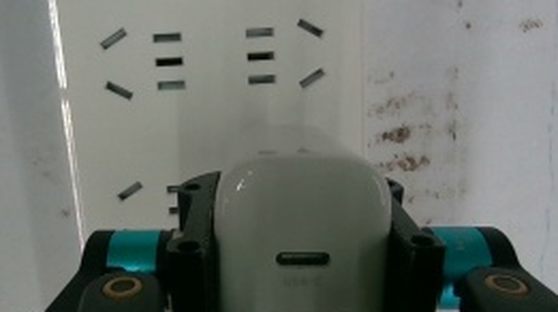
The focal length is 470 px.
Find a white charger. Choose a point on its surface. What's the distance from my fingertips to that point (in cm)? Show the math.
Where the fingertips would meet: pixel (273, 210), depth ≈ 11.2 cm
White charger: pixel (302, 197), depth ≈ 7.8 cm
Forward = object depth - fingertip depth = 7.8 - 11.2 = -3.4 cm
Right of the fingertips ≈ 0.2 cm
Down from the fingertips ≈ -0.4 cm
Distance = sqrt(forward^2 + right^2 + down^2) = sqrt((-3.4)^2 + 0.2^2 + (-0.4)^2) = 3.4 cm
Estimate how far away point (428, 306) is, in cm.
7.7
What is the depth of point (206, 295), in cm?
7.8
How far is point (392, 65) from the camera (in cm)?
16.1
